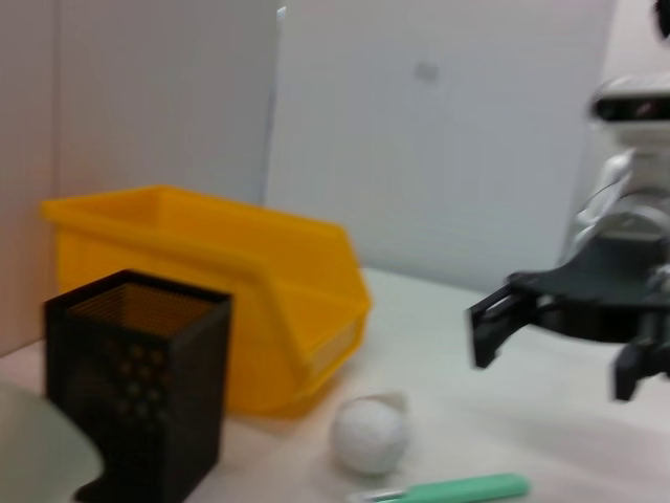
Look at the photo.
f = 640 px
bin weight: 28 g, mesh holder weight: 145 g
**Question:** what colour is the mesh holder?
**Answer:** The mesh holder is black.

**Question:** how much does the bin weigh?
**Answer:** 28 g

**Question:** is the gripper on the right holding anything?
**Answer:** no, it looks empty

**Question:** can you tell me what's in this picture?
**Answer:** It's a slightly blurry view of a pale tabletop with a plastic bin, a mesh pen holder, a small round object, a tool with a coloured handle and part of a robot arm with a gripper.

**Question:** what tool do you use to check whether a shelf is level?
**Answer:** a spirit level

**Question:** How far from the camera would you say the ball located at (369,436) is in centimetres?
**Answer:** 38.6

